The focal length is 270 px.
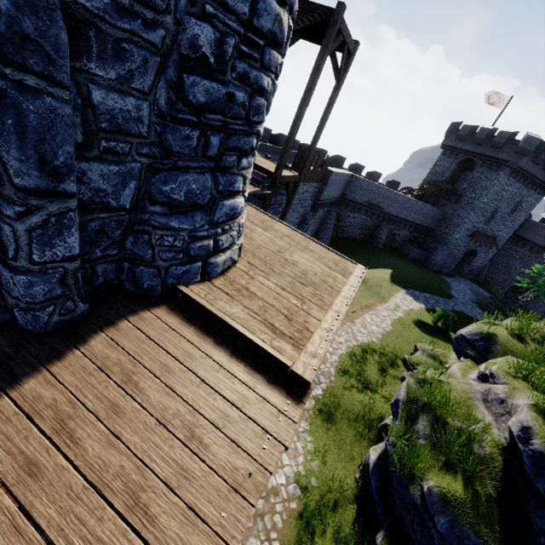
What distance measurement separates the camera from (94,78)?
2.28m

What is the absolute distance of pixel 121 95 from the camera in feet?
8.27

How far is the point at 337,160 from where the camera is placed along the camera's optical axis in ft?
106

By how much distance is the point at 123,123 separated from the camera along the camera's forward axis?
8.74 ft

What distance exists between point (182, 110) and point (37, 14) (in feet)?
4.82

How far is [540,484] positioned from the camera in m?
5.22

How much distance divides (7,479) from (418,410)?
8.85m

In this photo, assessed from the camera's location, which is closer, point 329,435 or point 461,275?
point 329,435

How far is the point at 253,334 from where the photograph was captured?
149 inches

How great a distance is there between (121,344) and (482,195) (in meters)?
41.4

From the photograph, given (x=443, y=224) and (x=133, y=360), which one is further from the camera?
(x=443, y=224)

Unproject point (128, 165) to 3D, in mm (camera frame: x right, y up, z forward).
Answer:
(-1562, 1157, 2949)

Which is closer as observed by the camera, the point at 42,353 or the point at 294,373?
the point at 42,353

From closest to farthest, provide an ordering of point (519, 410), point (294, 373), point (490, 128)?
point (294, 373) → point (519, 410) → point (490, 128)

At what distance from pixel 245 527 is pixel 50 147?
10.8 ft

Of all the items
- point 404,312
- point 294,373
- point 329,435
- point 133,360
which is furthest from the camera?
point 404,312

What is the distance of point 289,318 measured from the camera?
439 centimetres

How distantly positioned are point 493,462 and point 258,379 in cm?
657

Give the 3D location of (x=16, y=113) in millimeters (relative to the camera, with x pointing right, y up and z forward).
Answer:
(-1751, 1087, 1864)

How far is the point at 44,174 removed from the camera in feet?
7.05

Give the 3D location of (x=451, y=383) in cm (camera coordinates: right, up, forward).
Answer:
(567, -351, 862)

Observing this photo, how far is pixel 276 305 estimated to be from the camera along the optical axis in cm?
455

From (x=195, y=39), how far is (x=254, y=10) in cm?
91
